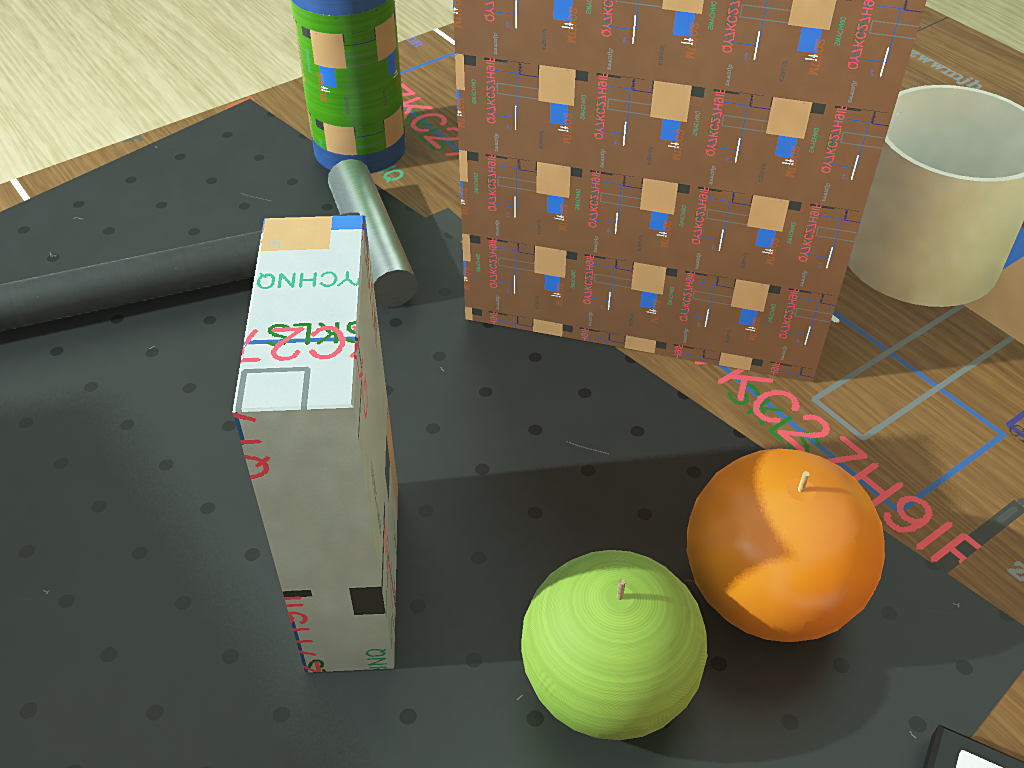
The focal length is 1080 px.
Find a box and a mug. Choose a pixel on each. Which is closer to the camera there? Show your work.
Box: at (322, 439), depth ≈ 34.6 cm
Mug: at (937, 212), depth ≈ 56.8 cm
Compare the depths: 34.6 < 56.8
Closer: box
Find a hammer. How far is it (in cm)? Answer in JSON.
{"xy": [206, 265], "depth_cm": 60.3}
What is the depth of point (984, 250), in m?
0.584
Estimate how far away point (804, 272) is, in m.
0.520
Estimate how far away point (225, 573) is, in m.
0.488
